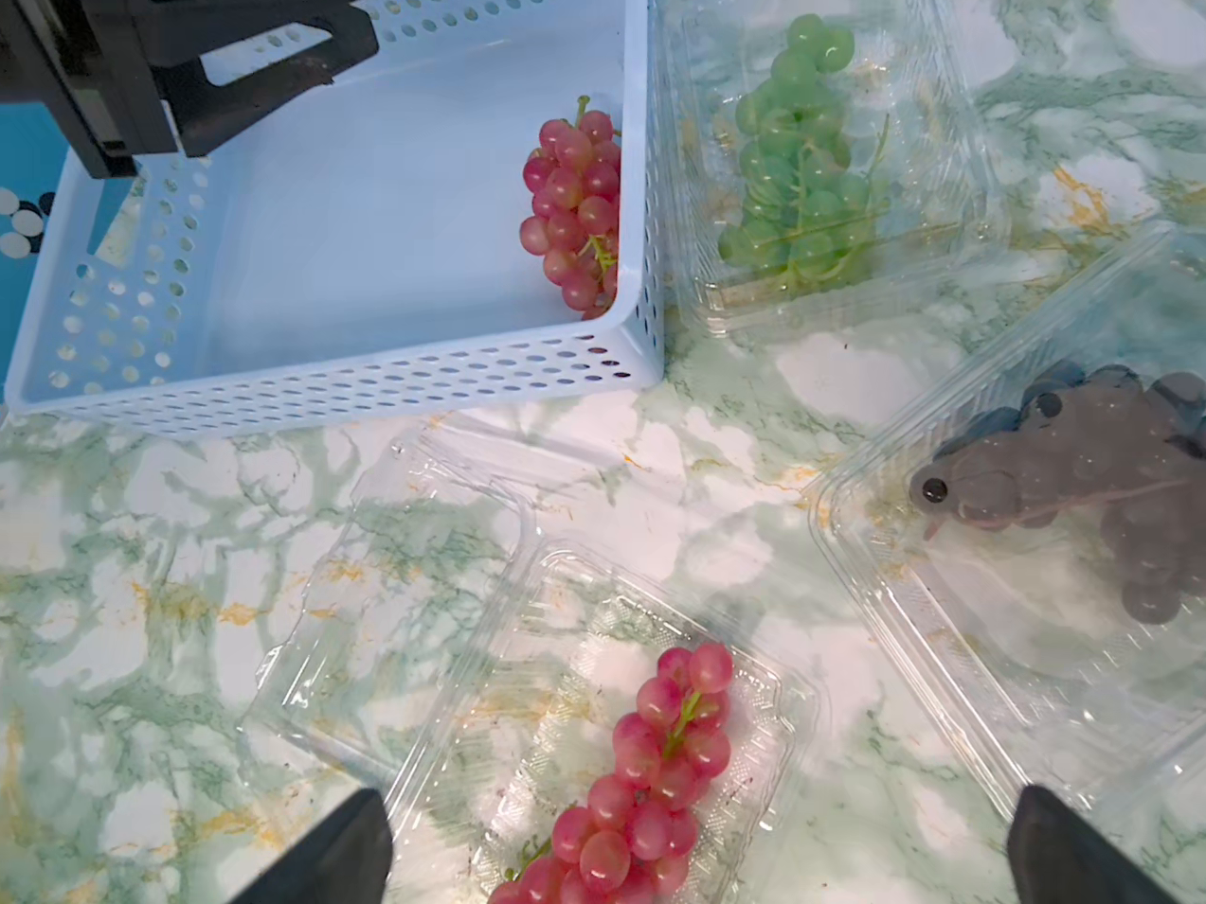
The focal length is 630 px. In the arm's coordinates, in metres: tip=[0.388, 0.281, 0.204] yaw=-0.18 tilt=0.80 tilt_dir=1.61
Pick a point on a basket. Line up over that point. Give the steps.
Basket: pixel (302, 278)
Spot straight below the gripper: (778, 735)
Offset right in the picture ≈ -0.288 m
Offset up in the picture ≈ 0.242 m
Picture right, in the arm's axes = (cos(yaw), sin(yaw)) = (cos(-0.18), sin(-0.18)) = (0.984, -0.179)
Picture up, in the arm's axes = (-sin(yaw), cos(yaw)) = (0.179, 0.984)
Move = offset right × picture right + offset up × picture up = -0.288 × (0.984, -0.179) + 0.242 × (0.179, 0.984) = (-0.240, 0.290) m
New position = tip + move = (0.388, 0.281) + (-0.240, 0.290) = (0.148, 0.571) m
Length of the move = √((-0.240)² + 0.290²) = 0.376 m
Lined up to begin with (within 0.02 m)? 0.376 ≥ 0.02, so no
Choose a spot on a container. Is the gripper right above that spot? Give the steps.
Container: pixel (991, 566)
Spot straight below the gripper: (778, 735)
Offset right in the picture ≈ 0.092 m
Offset up in the picture ≈ 0.065 m
Picture right, in the arm's axes = (cos(yaw), sin(yaw)) = (cos(-0.18), sin(-0.18)) = (0.984, -0.179)
Picture up, in the arm's axes = (-sin(yaw), cos(yaw)) = (0.179, 0.984)
Move = offset right × picture right + offset up × picture up = 0.092 × (0.984, -0.179) + 0.065 × (0.179, 0.984) = (0.102, 0.047) m
New position = tip + move = (0.388, 0.281) + (0.102, 0.047) = (0.490, 0.328) m
Length of the move = √(0.102² + 0.047²) = 0.112 m
Lined up (within 0.02 m)? 0.112 ≥ 0.02, so no
